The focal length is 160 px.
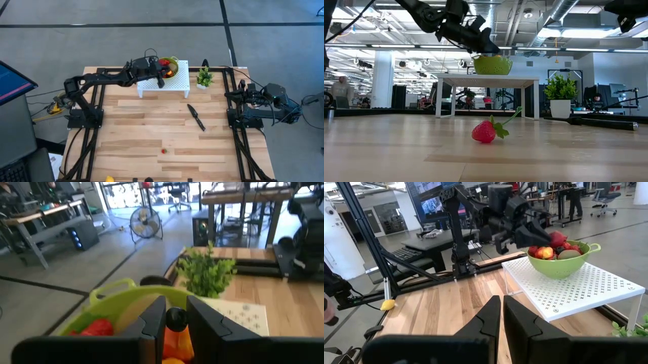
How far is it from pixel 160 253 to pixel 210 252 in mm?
2215

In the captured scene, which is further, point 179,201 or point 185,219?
point 179,201

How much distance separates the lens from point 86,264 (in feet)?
8.658

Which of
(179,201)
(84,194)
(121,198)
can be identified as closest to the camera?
(84,194)

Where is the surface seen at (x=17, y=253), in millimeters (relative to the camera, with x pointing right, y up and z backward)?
(-2687, 381, -3002)

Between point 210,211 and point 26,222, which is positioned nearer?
point 210,211

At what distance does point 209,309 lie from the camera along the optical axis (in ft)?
0.275

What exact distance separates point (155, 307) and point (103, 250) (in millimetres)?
3169

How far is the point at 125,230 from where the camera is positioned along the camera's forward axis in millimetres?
3803

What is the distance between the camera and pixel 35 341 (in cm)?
3.4

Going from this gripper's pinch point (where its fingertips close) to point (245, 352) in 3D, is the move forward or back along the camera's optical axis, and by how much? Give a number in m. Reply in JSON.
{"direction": "back", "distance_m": 0.066}

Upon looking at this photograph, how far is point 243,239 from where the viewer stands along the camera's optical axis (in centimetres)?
234.4

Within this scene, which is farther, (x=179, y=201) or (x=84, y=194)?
(x=179, y=201)

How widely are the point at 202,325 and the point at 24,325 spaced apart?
224.6cm

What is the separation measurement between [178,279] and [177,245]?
7.322ft

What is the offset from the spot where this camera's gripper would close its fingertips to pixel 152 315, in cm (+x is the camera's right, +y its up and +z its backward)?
(-1.5, 0.1, 3.5)

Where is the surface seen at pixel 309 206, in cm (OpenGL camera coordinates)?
(42.7, 19.8, -47.3)

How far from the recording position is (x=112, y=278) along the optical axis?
217.0 cm

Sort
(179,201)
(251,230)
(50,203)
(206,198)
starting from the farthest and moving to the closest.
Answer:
(179,201) > (50,203) > (251,230) > (206,198)

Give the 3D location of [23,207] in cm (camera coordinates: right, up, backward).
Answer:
(-222.5, 107.5, -257.9)

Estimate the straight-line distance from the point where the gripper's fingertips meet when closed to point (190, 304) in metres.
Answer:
0.018

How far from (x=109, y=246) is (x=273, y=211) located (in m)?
2.597

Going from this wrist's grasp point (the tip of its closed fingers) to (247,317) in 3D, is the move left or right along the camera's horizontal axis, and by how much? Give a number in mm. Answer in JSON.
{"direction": "right", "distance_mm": 98}

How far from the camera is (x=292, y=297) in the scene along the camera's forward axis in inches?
15.74

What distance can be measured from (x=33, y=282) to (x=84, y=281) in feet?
2.964

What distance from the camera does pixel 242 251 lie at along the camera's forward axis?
0.620m

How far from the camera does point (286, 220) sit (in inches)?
105.11
